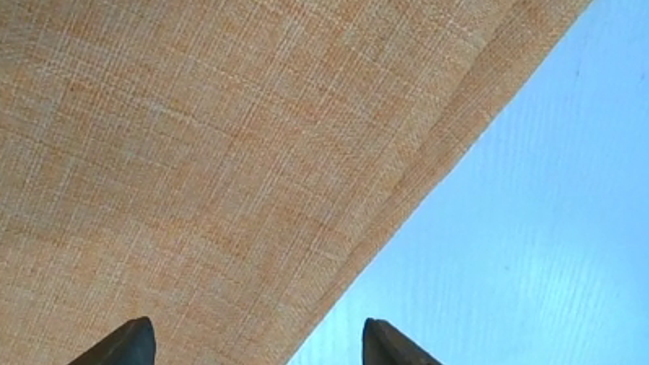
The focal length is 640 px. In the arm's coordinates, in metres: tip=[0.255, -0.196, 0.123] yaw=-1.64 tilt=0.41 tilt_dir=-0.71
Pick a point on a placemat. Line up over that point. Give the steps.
Placemat: pixel (64, 101)
Going straight down, the gripper lands at: (176, 163)
Offset right in the image ≈ -0.037 m
Offset up in the image ≈ 0.026 m
Image right, in the arm's axes = (cos(yaw), sin(yaw)) = (cos(-1.64), sin(-1.64)) = (-0.069, -0.998)
Image up, in the arm's axes = (-sin(yaw), cos(yaw)) = (0.998, -0.069)
Move = offset right × image right + offset up × image up = -0.037 × (-0.069, -0.998) + 0.026 × (0.998, -0.069) = (0.029, 0.035) m
New position = tip + move = (0.255, -0.196) + (0.029, 0.035) = (0.284, -0.161) m
Distance to move = √(0.029² + 0.035²) = 0.045 m
Lined up already (within 0.02 m)? 0.045 ≥ 0.02, so no
